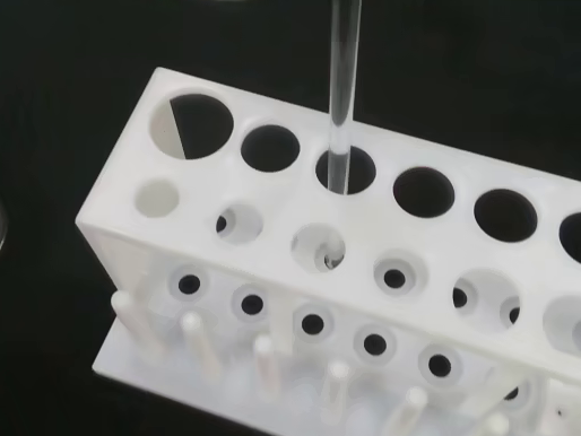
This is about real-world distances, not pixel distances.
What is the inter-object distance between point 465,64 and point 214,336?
7.98 inches

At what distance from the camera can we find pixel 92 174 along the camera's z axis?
1.136 ft

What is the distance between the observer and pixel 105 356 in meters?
0.300

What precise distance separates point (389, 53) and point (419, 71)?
0.066 ft

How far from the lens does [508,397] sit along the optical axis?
29.5 cm

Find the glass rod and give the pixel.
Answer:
[347,35]

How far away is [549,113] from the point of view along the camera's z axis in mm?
365

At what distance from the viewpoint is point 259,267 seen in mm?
227

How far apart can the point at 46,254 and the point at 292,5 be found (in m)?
0.195

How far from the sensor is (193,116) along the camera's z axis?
0.365 metres

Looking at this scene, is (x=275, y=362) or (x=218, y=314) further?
(x=218, y=314)

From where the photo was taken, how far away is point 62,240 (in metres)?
0.330

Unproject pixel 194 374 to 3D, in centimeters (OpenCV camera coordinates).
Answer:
(-4.0, 6.6, 29.5)

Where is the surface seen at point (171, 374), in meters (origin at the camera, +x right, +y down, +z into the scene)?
(-0.051, 0.066, 0.295)

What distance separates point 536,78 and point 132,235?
0.249 m

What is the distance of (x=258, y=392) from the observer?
29.2 cm

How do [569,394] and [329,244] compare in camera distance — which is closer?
[329,244]

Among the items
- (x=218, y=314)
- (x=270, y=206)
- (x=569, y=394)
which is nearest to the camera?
(x=270, y=206)
